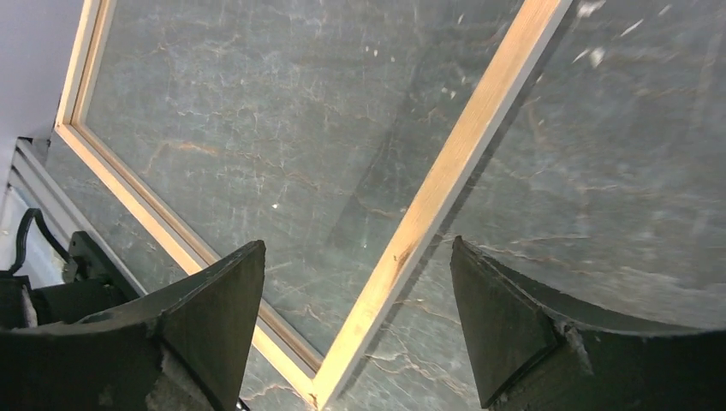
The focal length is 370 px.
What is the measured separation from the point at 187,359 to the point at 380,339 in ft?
0.576

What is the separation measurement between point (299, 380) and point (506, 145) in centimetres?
20.0

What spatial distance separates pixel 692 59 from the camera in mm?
163

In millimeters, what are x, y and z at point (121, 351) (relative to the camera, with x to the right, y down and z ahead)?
(-39, 24, 60)

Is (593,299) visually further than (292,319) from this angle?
No

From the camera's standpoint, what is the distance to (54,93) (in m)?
0.514

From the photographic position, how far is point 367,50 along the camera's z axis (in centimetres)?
24.2

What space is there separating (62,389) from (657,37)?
9.37 inches

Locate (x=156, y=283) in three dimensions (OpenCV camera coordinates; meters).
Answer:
(-0.202, 0.076, 0.362)

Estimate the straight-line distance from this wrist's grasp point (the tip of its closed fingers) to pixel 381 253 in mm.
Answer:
93

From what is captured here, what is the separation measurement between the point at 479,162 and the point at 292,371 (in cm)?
18.5

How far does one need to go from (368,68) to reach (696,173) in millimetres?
181

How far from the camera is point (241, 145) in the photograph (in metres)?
0.301

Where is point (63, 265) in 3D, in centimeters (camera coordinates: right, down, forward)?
(-35.4, 7.0, 43.7)

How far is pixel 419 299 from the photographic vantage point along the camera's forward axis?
22.8 centimetres

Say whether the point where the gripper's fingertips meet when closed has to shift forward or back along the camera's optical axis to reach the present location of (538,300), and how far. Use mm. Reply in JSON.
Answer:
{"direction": "back", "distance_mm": 64}

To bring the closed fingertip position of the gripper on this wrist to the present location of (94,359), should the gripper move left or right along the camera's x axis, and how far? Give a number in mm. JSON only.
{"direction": "left", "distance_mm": 38}

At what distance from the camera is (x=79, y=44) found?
1.280 ft

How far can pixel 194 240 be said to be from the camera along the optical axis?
32.4cm

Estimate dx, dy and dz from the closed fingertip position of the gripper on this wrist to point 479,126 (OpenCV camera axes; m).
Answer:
(0.062, -0.058, 0.040)

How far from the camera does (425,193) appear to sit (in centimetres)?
20.4

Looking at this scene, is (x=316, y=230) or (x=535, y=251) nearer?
(x=535, y=251)

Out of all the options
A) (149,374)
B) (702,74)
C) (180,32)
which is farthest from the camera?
(180,32)

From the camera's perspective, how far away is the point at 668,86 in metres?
0.167

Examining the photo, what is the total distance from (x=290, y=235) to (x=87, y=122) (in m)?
0.317

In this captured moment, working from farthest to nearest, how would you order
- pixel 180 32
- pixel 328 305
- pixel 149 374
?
pixel 180 32 → pixel 328 305 → pixel 149 374

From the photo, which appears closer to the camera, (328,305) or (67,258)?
(328,305)
